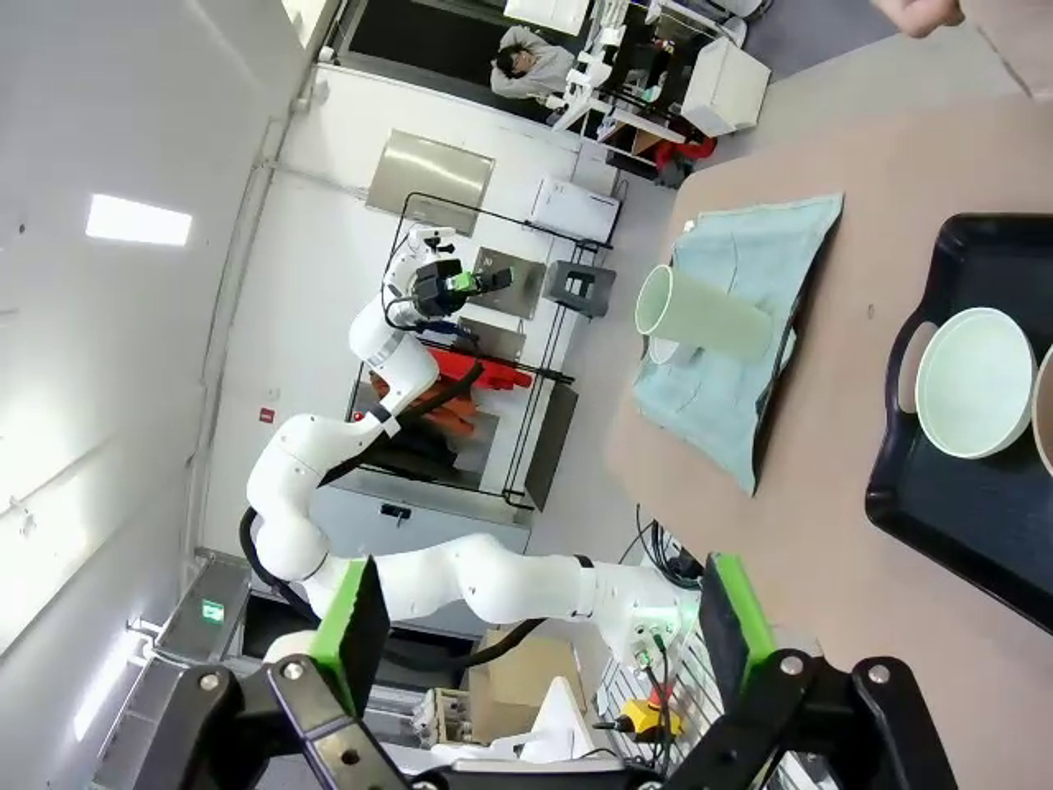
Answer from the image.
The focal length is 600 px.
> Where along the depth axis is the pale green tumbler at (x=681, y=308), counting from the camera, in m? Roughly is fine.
0.66m
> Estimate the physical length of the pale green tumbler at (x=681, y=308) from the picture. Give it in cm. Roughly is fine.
17cm
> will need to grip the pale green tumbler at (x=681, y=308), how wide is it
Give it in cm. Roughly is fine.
7cm
